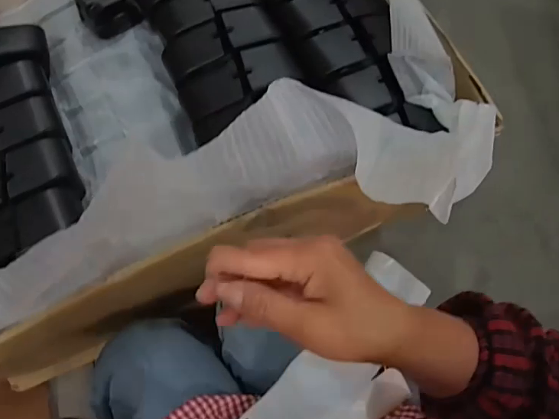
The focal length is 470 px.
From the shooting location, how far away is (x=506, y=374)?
0.868 feet

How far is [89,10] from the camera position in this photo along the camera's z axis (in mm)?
516

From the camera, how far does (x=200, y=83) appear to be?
0.493 meters

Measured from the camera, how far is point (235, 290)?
28.6 centimetres

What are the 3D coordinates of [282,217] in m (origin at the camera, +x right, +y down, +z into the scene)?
(0.003, 0.007, 0.441)

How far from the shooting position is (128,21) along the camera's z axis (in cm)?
57.2

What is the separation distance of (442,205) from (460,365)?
16.8 cm

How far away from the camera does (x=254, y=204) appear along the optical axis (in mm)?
432

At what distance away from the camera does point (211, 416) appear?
1.375 ft

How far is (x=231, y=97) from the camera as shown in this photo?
0.484 metres

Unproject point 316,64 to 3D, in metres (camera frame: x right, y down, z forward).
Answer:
(0.048, -0.161, 0.509)

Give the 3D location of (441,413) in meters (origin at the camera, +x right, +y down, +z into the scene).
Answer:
(0.122, 0.134, 0.297)

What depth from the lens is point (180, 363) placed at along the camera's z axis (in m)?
0.441

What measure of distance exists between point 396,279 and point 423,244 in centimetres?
48.6
